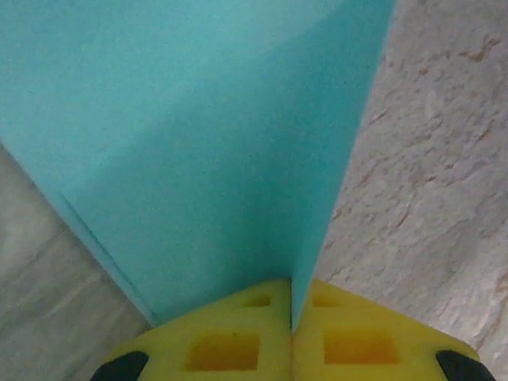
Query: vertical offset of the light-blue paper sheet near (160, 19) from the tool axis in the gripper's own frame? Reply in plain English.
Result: Looking through the wrist camera, the vertical separation between the gripper's forward line and the light-blue paper sheet near (160, 19) is 56mm up.
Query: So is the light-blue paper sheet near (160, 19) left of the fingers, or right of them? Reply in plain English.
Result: With the gripper as reference, the light-blue paper sheet near (160, 19) sits to the left.
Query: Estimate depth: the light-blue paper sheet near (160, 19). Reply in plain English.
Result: From where the picture was taken, the light-blue paper sheet near (160, 19) is about 75mm away.
